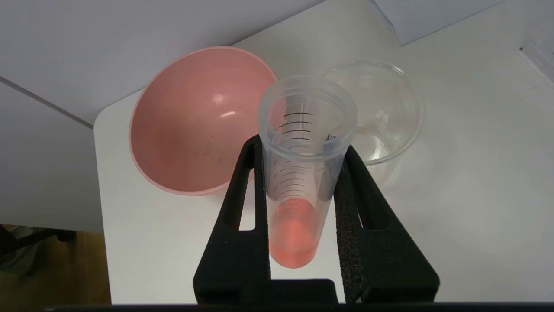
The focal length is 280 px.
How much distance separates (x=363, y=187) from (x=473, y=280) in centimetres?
20.9

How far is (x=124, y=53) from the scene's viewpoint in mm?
326

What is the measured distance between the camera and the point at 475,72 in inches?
11.23

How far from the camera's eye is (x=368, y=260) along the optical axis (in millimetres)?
69

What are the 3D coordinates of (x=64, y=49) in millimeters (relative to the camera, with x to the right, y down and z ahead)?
(-224, -112, 295)

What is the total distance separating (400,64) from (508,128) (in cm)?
12.0

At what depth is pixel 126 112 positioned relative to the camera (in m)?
0.37

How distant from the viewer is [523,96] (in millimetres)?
266

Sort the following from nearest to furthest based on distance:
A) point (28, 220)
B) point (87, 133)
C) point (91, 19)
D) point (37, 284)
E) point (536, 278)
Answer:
point (536, 278) → point (91, 19) → point (87, 133) → point (28, 220) → point (37, 284)

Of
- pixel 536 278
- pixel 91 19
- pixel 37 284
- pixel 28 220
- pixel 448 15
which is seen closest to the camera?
pixel 536 278

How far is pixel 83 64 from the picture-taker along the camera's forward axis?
0.32 metres

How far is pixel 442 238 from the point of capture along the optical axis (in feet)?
0.80

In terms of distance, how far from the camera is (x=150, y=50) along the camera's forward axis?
33.5 centimetres

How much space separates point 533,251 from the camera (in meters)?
0.22

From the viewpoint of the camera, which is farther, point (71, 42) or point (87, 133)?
point (87, 133)

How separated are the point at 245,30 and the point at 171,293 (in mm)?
319

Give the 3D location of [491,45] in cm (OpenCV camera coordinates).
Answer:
(22.9, -11.4, 29.0)

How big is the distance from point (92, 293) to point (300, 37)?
4.154ft

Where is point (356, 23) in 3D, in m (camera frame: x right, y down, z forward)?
(0.101, -0.160, 0.339)

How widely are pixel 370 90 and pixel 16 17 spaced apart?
1.062 feet

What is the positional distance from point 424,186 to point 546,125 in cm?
12.3

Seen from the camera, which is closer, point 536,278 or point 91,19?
point 536,278

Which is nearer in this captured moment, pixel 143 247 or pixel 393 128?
pixel 393 128
